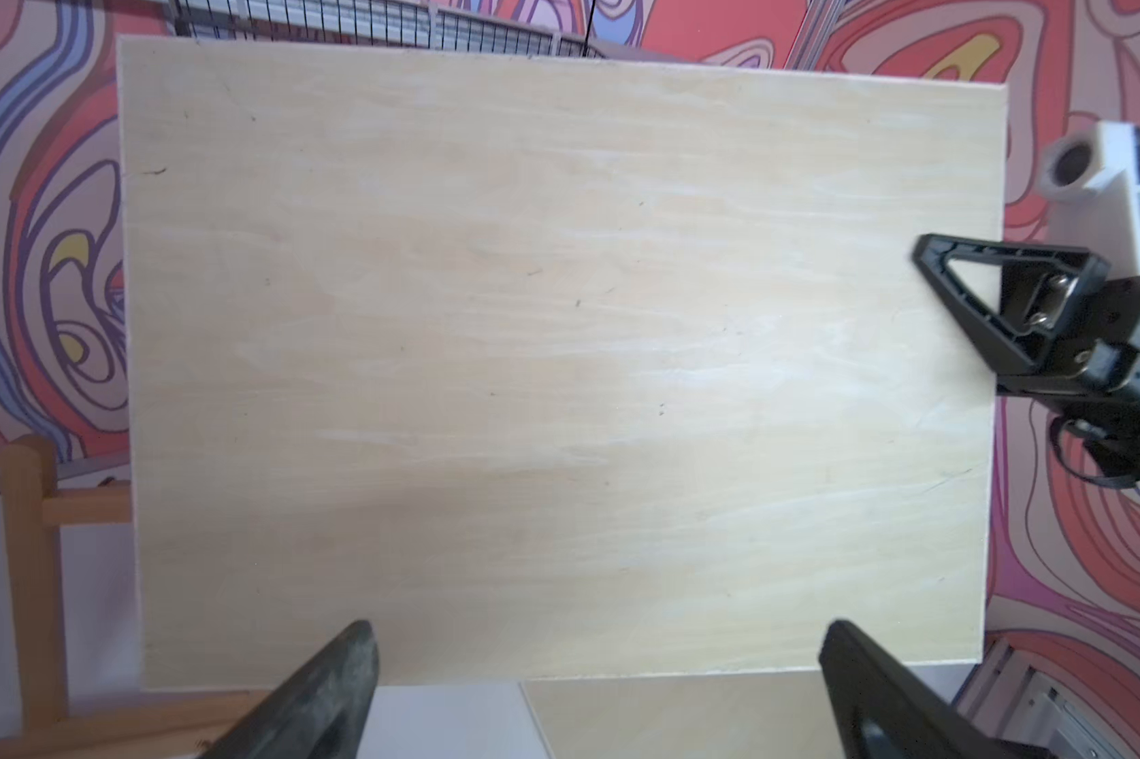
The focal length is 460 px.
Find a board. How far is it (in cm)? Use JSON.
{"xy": [563, 400], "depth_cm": 23.2}
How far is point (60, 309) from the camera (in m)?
0.45
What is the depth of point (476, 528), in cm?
23.0
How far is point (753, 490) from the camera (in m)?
0.24
